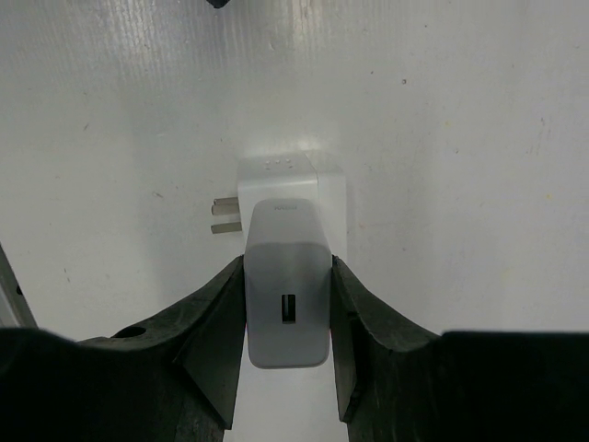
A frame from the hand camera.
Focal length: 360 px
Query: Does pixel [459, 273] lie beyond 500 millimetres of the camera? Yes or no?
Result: no
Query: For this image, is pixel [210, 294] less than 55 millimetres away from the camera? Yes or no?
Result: no
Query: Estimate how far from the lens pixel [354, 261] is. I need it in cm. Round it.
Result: 28 centimetres
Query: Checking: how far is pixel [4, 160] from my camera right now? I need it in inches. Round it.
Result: 9 inches
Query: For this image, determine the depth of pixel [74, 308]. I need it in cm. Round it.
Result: 27 centimetres
